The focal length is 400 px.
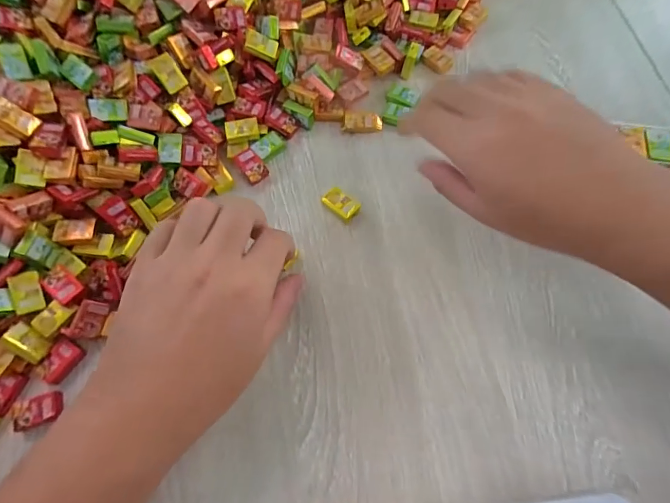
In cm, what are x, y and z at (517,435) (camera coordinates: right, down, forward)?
(11.3, 11.4, 25.2)

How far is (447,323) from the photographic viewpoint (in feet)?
0.916

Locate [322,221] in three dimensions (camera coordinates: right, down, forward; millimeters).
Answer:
(-10, -23, 310)

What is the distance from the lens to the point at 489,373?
266 millimetres

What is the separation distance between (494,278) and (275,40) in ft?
0.849

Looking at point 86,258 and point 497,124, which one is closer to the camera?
point 497,124

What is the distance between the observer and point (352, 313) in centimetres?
28.2

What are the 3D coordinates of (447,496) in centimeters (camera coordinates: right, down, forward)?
(6.6, 14.4, 23.8)

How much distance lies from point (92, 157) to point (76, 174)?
0.62 inches

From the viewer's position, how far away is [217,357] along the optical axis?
0.211 metres

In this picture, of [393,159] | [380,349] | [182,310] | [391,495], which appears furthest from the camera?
[393,159]

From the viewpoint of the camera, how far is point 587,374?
26.4cm

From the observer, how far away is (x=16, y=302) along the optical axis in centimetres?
26.4

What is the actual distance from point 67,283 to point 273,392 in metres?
0.154

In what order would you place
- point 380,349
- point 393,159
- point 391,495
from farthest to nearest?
point 393,159, point 380,349, point 391,495

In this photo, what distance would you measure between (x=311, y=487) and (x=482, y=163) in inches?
8.44

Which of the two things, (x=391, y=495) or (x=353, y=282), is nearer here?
(x=391, y=495)

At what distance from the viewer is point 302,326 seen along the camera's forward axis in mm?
280

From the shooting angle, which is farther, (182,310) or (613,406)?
(613,406)

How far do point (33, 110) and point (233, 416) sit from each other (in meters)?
0.252

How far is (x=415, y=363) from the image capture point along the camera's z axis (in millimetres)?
269

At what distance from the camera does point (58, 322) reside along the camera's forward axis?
0.873ft

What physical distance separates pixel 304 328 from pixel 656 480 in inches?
9.19
